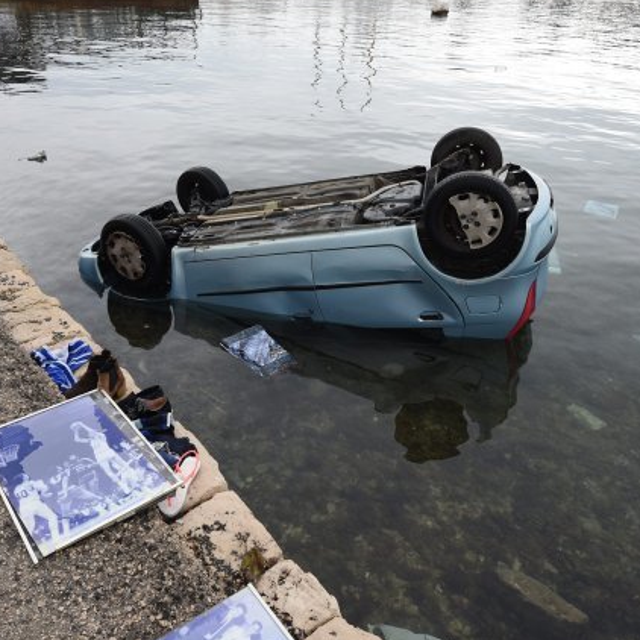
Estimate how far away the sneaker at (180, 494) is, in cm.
339.8
